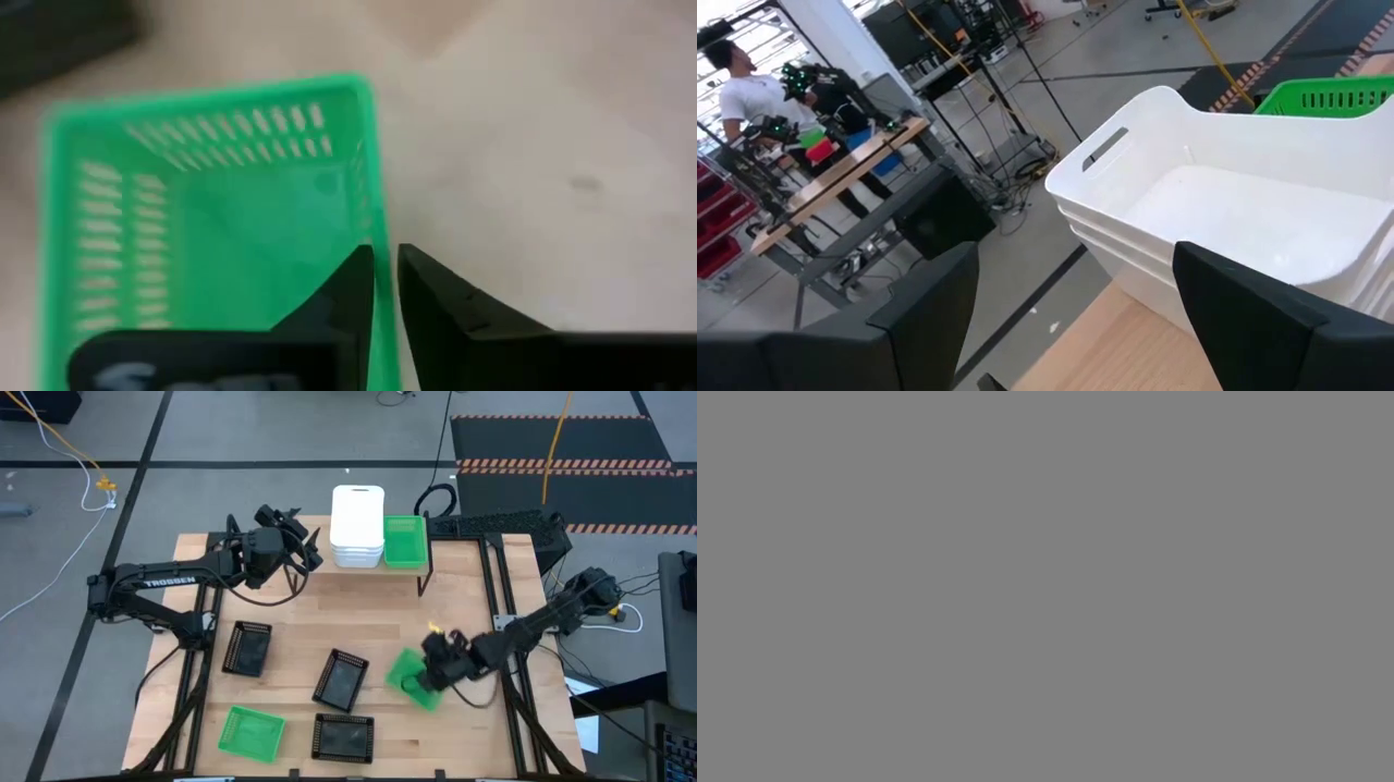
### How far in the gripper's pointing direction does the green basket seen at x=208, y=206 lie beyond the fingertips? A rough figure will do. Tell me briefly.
About 7 centimetres.

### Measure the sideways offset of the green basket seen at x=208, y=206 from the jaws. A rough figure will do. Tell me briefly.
Best guess: 8 centimetres left.

